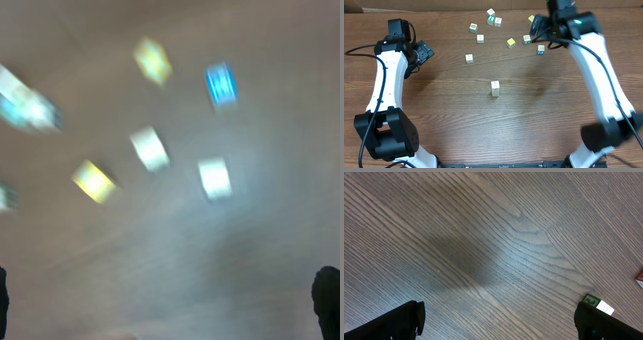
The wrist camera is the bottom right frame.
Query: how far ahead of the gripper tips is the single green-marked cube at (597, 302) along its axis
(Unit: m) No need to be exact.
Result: 0.11
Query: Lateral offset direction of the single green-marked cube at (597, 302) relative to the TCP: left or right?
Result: right
